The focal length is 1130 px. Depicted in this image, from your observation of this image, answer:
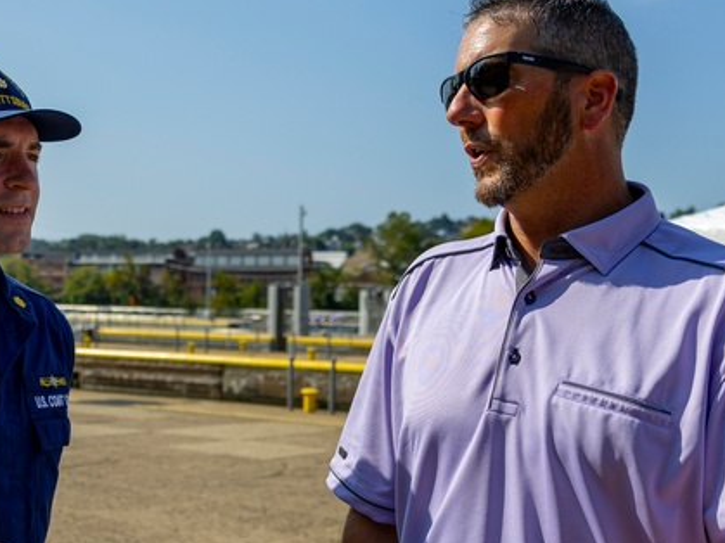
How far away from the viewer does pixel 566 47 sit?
99.7 inches

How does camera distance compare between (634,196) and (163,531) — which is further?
(163,531)

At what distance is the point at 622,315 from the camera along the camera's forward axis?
2.31 m

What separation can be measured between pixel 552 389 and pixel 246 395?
63.6ft

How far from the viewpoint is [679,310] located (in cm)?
223

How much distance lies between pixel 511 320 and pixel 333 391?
17.4 meters

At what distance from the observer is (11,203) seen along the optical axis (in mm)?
3102

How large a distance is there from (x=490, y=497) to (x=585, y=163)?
0.76 metres

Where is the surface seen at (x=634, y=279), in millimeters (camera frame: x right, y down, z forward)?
(540, 14, 2358)

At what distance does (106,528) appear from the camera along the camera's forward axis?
9.24m

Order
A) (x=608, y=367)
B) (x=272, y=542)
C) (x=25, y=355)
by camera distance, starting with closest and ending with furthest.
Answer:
(x=608, y=367), (x=25, y=355), (x=272, y=542)

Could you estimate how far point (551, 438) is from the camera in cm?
224

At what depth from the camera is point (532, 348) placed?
2.37 metres

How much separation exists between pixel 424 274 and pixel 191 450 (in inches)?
467

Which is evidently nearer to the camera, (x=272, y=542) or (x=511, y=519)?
(x=511, y=519)

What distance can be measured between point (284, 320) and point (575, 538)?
1139 inches

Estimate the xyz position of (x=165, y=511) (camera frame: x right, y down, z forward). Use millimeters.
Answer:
(-1776, 2151, 10118)

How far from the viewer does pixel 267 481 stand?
12027mm

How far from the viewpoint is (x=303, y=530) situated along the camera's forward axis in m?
9.59

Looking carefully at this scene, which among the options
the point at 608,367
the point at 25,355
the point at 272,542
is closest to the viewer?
the point at 608,367

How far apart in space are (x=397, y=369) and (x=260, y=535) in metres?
6.92

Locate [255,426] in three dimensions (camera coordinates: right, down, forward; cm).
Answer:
(-167, 238, 1748)

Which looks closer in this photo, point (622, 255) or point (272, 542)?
point (622, 255)
